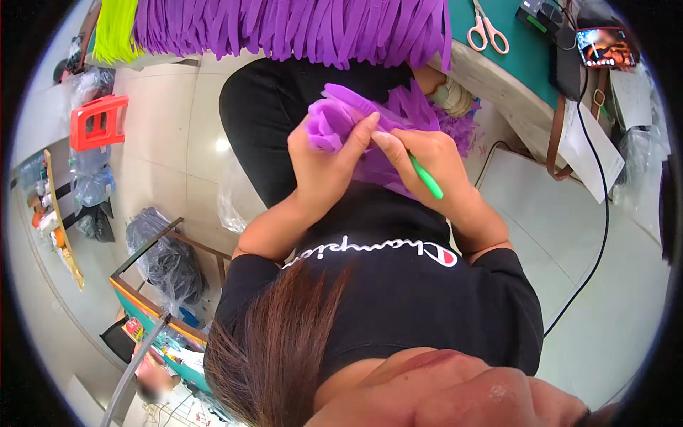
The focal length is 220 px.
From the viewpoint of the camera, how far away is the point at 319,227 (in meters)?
0.405

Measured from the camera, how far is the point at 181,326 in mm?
621

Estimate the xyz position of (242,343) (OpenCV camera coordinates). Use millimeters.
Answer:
(-104, 139, 177)

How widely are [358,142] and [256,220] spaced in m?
0.220

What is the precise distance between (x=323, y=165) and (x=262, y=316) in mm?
164

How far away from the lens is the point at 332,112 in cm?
16.3

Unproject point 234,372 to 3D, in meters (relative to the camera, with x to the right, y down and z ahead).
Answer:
(-0.108, 0.163, 0.152)

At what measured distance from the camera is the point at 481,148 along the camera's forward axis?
0.918m

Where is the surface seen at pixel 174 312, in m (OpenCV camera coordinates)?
(-1.294, 0.800, 1.167)

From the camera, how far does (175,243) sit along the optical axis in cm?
121.2

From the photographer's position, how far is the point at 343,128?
0.185 meters

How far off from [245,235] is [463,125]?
828mm

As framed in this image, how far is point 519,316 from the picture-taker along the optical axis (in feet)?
0.481

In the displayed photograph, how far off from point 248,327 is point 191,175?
1.345 m

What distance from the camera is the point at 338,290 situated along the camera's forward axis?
0.211 m

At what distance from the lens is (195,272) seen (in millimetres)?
1318
